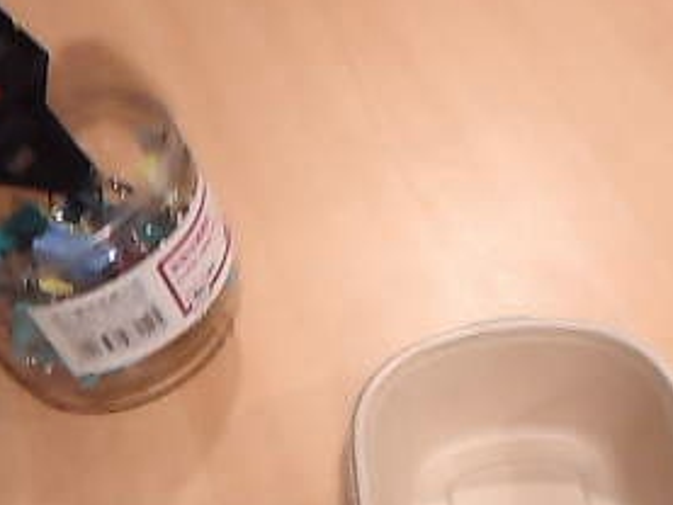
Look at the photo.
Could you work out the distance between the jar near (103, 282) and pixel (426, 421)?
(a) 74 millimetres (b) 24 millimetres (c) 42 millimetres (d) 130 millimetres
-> (d)
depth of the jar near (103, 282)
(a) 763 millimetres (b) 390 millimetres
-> (b)
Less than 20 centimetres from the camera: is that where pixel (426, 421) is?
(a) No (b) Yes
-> (a)
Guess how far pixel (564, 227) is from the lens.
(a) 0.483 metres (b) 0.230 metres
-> (a)
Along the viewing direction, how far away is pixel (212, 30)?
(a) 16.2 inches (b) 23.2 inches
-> (b)
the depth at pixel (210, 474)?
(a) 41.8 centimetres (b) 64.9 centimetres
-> (a)
